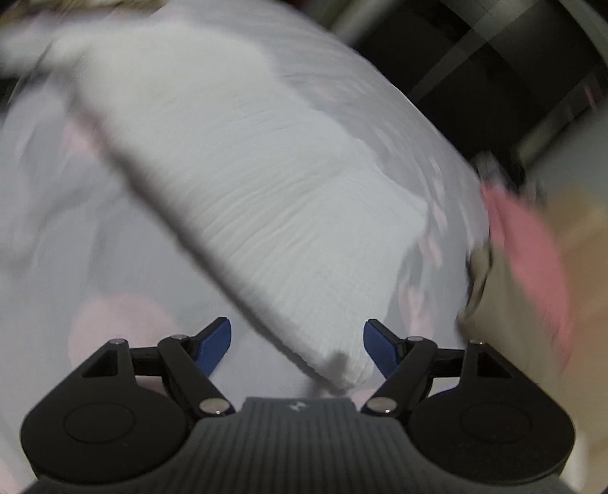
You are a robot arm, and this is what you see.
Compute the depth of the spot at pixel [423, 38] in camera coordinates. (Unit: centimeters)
151.4
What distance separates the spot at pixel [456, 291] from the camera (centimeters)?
36.9
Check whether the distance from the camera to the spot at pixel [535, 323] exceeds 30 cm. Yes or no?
Yes
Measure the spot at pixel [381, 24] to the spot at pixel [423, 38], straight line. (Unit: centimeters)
34.3
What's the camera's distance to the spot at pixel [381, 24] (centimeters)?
158.1
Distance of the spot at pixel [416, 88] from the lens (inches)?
69.6
